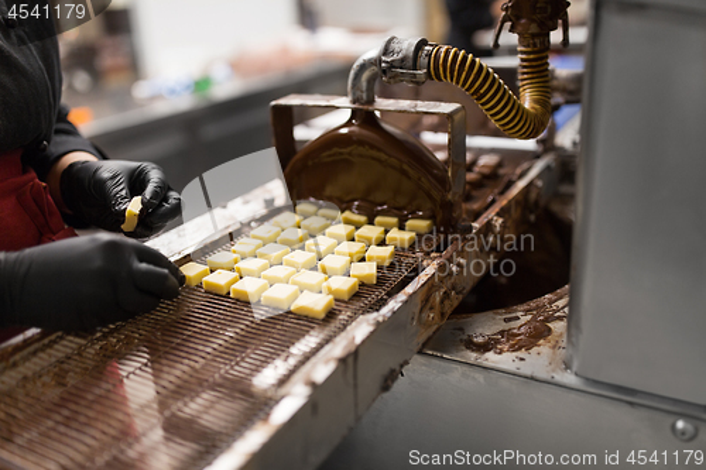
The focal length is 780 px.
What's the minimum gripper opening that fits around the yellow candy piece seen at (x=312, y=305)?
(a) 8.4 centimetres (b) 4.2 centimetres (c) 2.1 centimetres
c
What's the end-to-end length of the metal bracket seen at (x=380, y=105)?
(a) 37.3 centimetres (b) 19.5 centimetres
b
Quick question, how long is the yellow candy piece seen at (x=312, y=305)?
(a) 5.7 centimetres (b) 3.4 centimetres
b
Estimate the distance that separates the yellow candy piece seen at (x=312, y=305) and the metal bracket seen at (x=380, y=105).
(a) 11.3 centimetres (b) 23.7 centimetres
b
